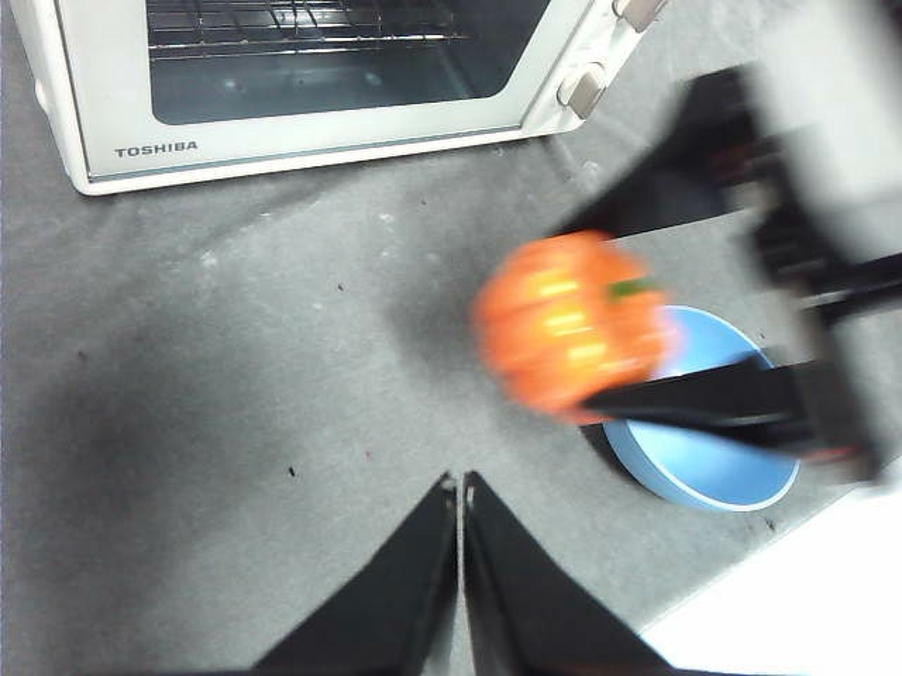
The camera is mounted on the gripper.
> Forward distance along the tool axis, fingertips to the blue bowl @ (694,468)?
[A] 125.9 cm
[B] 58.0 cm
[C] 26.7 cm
C
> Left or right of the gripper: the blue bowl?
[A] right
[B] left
A
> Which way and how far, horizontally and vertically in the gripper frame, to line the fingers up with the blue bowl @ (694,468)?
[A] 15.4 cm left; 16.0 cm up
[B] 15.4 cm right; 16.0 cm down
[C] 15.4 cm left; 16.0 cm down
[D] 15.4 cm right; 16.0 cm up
B
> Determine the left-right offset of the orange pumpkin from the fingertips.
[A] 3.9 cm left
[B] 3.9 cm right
B
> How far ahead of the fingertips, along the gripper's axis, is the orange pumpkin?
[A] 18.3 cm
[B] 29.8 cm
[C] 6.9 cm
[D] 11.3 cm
D
